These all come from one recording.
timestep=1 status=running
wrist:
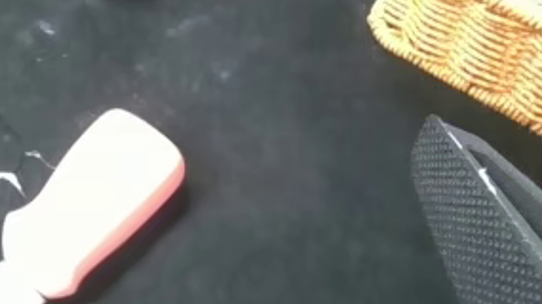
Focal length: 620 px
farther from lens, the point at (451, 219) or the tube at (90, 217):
tube at (90, 217)
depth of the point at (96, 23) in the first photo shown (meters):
0.370
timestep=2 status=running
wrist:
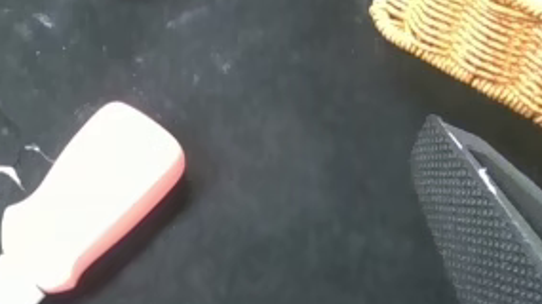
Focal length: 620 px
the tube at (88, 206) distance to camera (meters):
0.279
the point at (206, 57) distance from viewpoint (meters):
0.348
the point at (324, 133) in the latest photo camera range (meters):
0.322
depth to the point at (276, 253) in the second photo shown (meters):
0.293
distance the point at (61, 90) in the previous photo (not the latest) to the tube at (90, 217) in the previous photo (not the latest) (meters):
0.102
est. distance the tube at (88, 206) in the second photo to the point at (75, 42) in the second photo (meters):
0.125
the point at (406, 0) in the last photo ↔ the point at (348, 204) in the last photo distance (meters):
0.105
